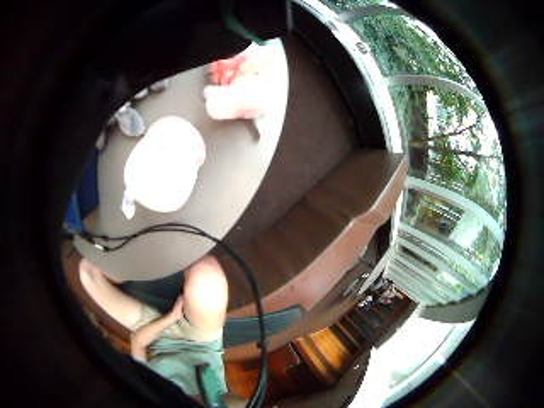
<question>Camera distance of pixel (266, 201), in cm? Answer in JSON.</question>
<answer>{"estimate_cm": 80.7}</answer>
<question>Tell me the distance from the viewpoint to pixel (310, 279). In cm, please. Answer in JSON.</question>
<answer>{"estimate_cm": 56.5}</answer>
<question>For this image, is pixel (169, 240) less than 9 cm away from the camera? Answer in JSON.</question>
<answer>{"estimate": false}</answer>
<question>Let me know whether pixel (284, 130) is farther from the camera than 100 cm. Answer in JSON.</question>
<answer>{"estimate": false}</answer>
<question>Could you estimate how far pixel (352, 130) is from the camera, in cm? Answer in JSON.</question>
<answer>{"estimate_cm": 92.9}</answer>
